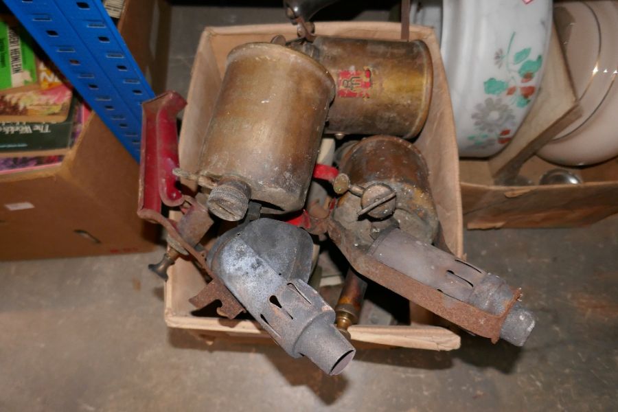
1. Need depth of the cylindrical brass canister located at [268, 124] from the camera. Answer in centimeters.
roughly 52.2 cm
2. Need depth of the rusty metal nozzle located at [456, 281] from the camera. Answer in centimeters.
roughly 49.8 cm
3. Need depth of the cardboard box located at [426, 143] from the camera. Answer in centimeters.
roughly 67.0 cm
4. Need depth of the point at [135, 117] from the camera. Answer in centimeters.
roughly 69.5 cm
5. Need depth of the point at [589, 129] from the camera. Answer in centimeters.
roughly 73.6 cm
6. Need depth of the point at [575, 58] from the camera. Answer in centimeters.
roughly 74.1 cm
